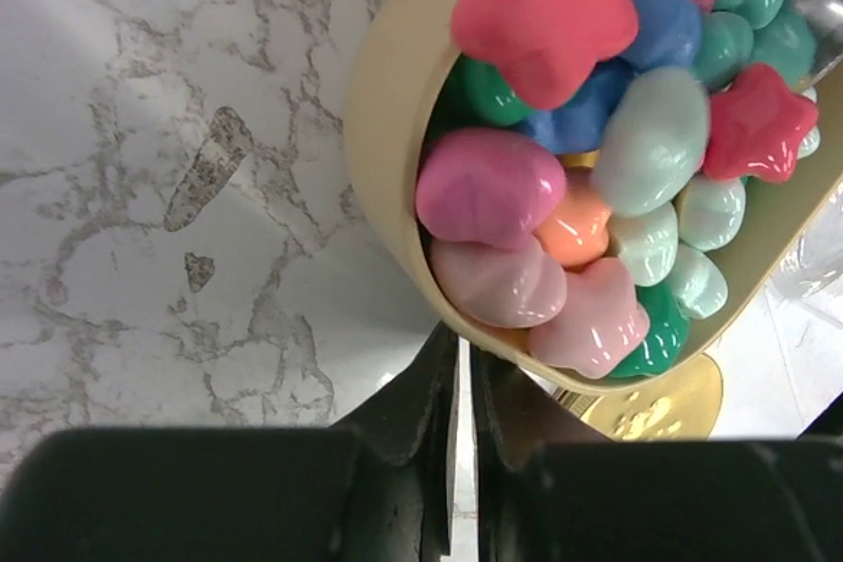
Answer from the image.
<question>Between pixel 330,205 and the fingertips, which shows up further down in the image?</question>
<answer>The fingertips</answer>
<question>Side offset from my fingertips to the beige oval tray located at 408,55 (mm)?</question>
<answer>Left by 7mm</answer>
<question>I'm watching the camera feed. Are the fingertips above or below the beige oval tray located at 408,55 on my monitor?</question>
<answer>Below</answer>
